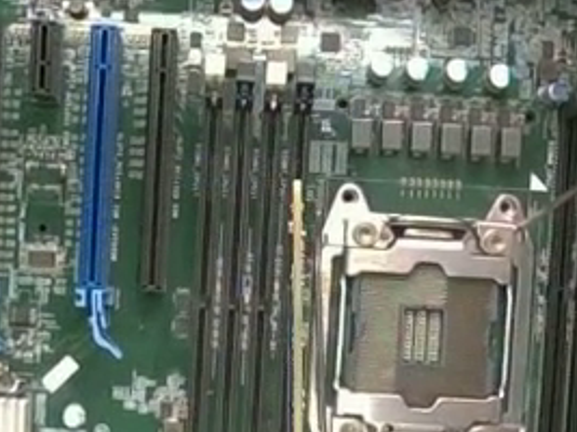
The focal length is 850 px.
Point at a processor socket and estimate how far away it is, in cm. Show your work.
Position in the image: (424, 299)
Edges: (315, 328), (529, 339)
Size in the image = sqrt((529 - 315)^2 + (339 - 328)^2) = 214 px
Real size ≈ 7.6 cm
Distance from the camera = focal length * real size / size in the image = 850 * 7.6 / 214 = 30.2 cm
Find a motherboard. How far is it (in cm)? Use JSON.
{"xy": [256, 266], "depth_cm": 29.9}
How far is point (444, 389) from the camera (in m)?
0.301
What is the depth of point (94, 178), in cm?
29.2
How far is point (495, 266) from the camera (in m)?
0.297
